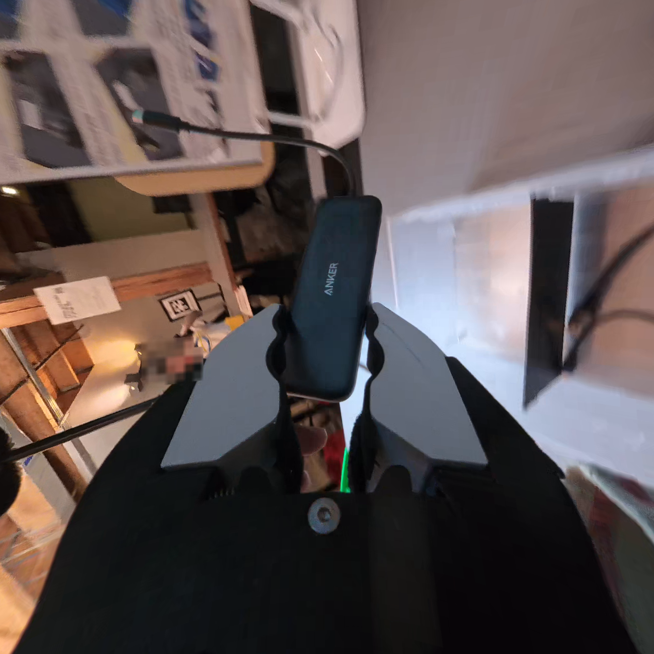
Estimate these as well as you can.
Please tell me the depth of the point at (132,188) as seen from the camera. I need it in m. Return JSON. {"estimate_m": 0.401}
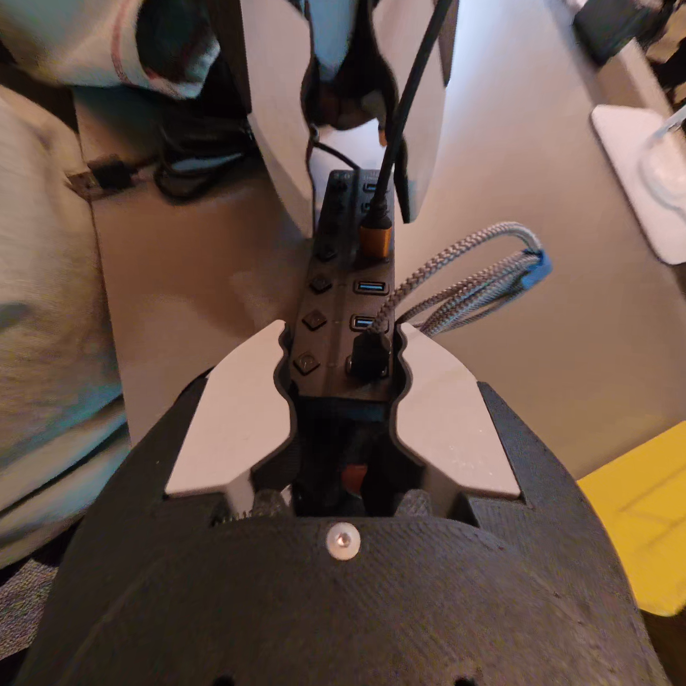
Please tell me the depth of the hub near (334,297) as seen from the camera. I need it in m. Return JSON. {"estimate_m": 0.138}
